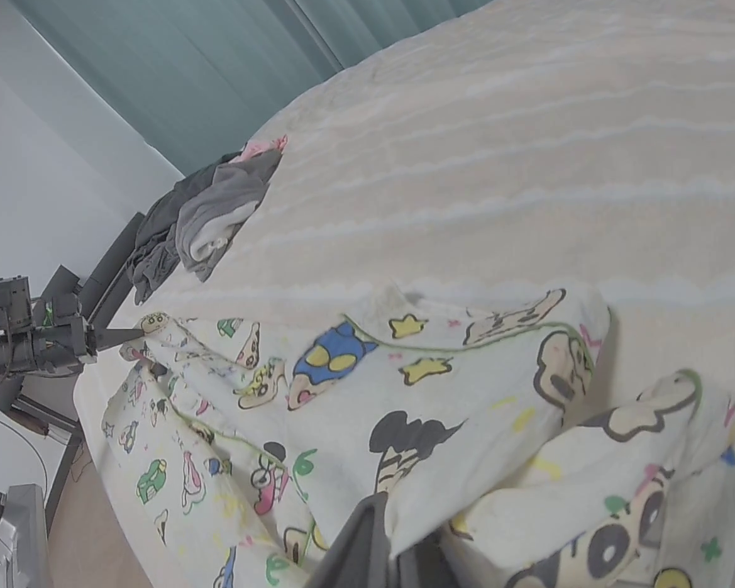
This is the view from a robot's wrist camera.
### camera to pixel [549, 166] distance pls
I need it in meters.
Around 0.217 m.

### Judging from the image, how far is pixel [153, 240] from pixel [257, 278] (meters)?
Around 0.607 m.

### Where along the depth axis is pixel [292, 197], counting from the camera (meters)?
Around 0.474 m.

### how far away is pixel [257, 278] from the camera in this shot
I need it in meters.
Around 0.355 m.

### What's the additional depth of pixel [340, 64] compared with pixel [153, 240] (meters)?
Around 0.633 m.

### Pixel [232, 382] is how far from the camera (meters)?
Around 0.227 m.

